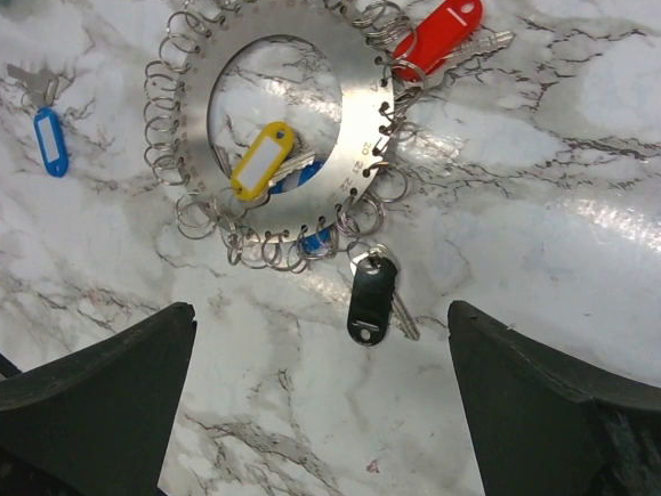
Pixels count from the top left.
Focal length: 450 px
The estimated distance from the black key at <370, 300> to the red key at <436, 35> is 134 millimeters.
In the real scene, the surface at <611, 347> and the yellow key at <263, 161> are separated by 194 millimeters, point to point.
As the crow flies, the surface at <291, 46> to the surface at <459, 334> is 188 millimeters.
